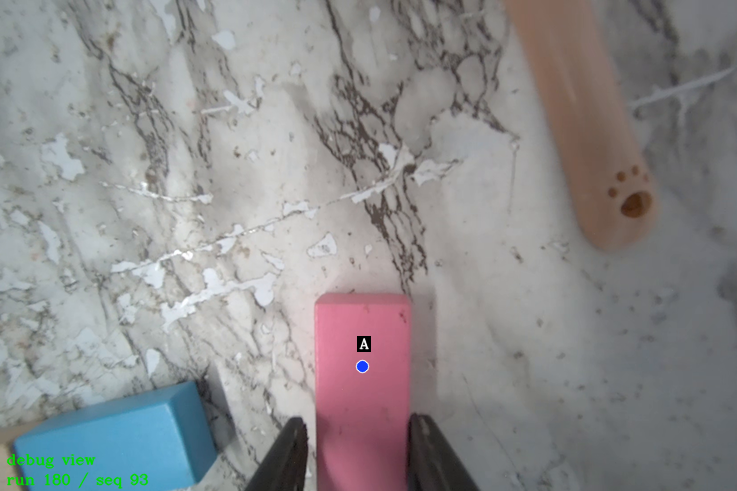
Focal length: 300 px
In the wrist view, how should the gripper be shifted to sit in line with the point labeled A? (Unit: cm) 0.3 cm right; 2.4 cm up
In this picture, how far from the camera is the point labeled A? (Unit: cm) ~8.8 cm
